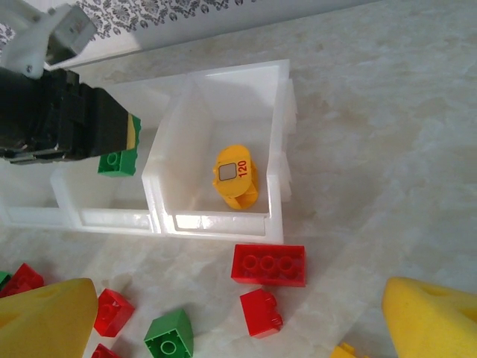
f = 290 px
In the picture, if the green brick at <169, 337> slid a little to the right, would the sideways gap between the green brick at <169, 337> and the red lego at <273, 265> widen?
no
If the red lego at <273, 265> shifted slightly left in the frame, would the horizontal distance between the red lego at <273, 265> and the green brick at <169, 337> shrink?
yes
